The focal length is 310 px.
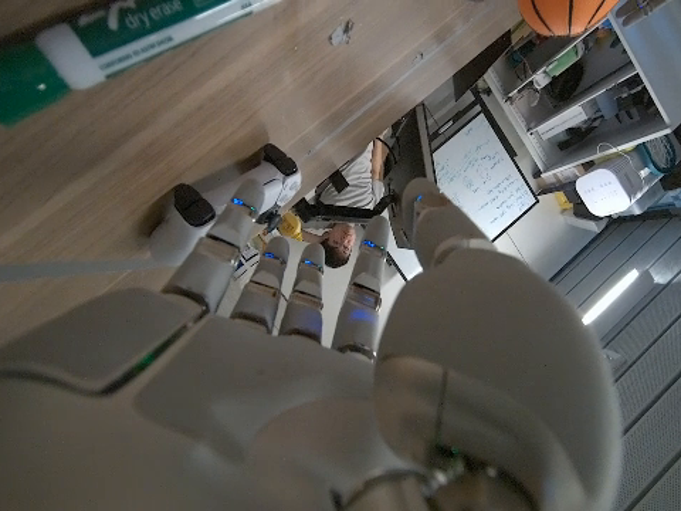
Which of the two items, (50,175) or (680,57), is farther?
(680,57)

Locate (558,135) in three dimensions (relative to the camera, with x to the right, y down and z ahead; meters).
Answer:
(1.633, -0.825, 2.247)

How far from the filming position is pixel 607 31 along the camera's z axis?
1.798 m

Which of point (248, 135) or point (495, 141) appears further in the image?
point (495, 141)

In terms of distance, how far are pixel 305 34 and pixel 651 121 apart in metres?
2.380

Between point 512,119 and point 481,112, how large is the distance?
10.94 inches

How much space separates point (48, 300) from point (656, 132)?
244.2cm

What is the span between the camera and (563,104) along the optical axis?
6.963ft

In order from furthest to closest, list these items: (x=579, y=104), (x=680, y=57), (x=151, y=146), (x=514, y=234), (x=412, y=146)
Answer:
(x=514, y=234)
(x=579, y=104)
(x=680, y=57)
(x=412, y=146)
(x=151, y=146)

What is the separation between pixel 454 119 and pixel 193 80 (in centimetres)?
246.9

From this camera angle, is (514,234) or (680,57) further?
(514,234)

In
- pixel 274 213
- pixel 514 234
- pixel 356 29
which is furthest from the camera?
pixel 514 234

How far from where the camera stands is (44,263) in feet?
0.773

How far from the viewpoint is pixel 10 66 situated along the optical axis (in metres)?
0.107

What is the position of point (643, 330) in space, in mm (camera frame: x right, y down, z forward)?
(1696, 386, 1620)

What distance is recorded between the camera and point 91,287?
1.064 feet

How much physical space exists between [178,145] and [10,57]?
11.4cm

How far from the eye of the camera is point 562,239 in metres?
2.542

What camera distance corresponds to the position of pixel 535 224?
252.7 centimetres

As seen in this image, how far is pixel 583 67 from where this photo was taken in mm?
2038

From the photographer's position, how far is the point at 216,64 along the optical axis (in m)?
0.181

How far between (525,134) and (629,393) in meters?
1.707

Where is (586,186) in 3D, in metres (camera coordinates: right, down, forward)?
(1.615, -0.414, 1.946)
